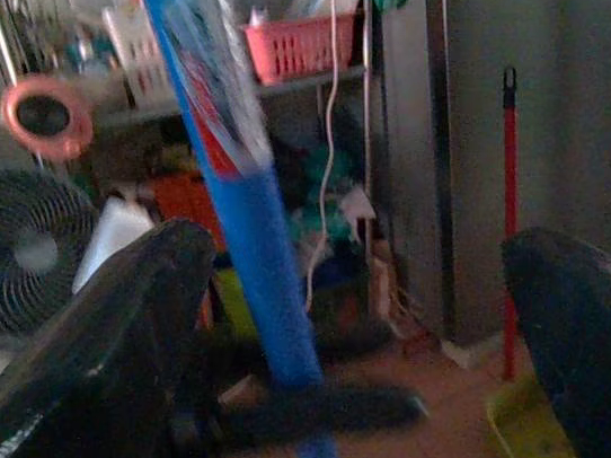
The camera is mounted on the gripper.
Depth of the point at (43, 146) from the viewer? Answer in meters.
0.918 m
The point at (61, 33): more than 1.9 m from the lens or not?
no
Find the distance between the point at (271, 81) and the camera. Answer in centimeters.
100.5 cm
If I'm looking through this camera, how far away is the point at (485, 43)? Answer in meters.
0.888 m
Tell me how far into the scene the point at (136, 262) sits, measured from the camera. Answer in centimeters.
7.6 cm
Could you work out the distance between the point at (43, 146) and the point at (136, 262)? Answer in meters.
0.993 m
